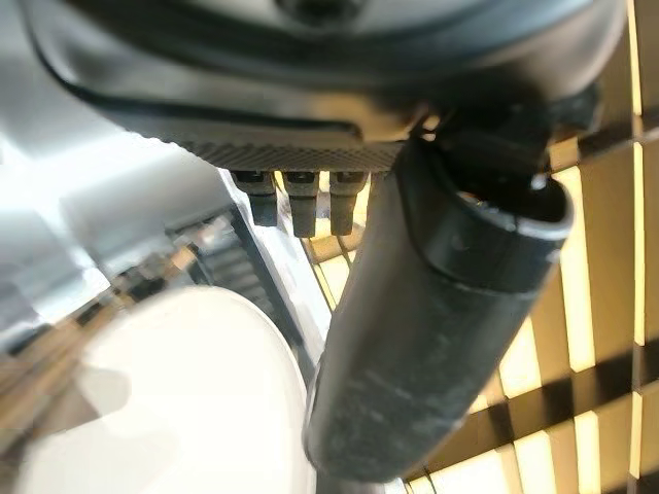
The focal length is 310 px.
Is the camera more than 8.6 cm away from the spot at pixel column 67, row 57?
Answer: No.
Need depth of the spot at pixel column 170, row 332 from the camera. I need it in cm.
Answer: Maybe 17.8 cm.
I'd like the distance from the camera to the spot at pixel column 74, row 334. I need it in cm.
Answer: The depth is 12.9 cm.
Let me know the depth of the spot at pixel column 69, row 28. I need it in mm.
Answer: Depth: 41 mm.
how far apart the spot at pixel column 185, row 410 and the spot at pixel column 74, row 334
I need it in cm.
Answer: That's roughly 8.1 cm.
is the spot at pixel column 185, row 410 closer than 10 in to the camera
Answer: Yes.
